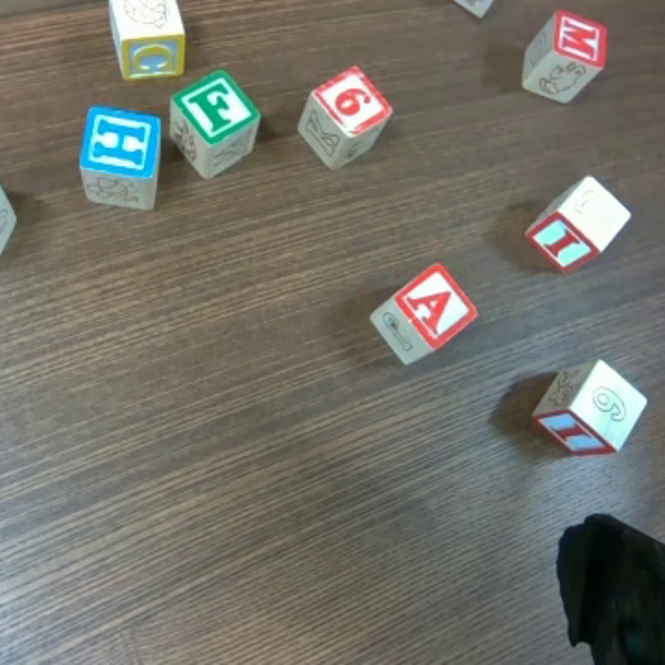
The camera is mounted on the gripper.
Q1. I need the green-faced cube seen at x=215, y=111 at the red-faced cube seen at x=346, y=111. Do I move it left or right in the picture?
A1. Right.

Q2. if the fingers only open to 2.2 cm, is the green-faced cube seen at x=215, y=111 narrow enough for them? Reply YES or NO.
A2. NO.

